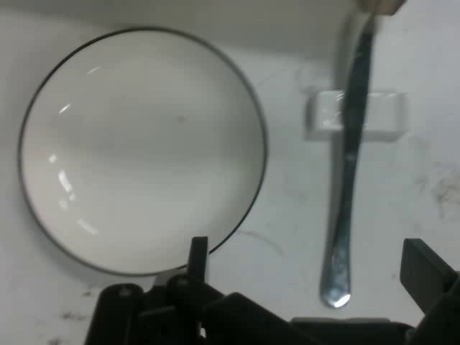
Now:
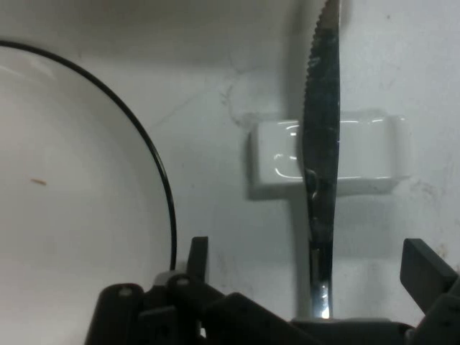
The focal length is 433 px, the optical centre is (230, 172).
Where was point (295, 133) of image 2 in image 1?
[340, 99]
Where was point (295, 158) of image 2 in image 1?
[338, 114]
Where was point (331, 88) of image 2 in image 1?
[365, 73]
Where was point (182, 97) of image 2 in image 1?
[269, 73]
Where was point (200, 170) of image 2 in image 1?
[277, 119]
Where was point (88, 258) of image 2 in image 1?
[208, 166]
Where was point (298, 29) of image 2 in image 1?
[346, 34]
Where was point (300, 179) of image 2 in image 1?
[340, 127]
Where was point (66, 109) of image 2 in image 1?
[200, 76]
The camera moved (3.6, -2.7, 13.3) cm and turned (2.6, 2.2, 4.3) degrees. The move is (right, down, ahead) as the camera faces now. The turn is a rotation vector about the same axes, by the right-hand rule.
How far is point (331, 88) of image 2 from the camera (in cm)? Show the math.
Match in image 1: (365, 73)
Lens distortion: small
With the camera's turn undone = (365, 73) rotated by (-2.6, -2.2, -4.3) degrees = (339, 85)
Disparity in x = 339 - 331 = 8 px, too small to triangulate
Depth by eye ≈ 20.3 cm
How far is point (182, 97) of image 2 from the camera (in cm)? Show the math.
Match in image 1: (269, 73)
Lens distortion: small
With the camera's turn undone = (269, 73) rotated by (-2.6, -2.2, -4.3) degrees = (245, 92)
Disparity in x = 245 - 182 = 63 px
Pixels from centre = 245 - 230 = 15 px
Depth = (focal length * move right - pixels from centre * move ahead) / disparity = (433 * 3.6 - 15 * 13.3) / 63 = (1558.8 - 199.5) / 63 = 1359.3 / 63 = 21.6 cm
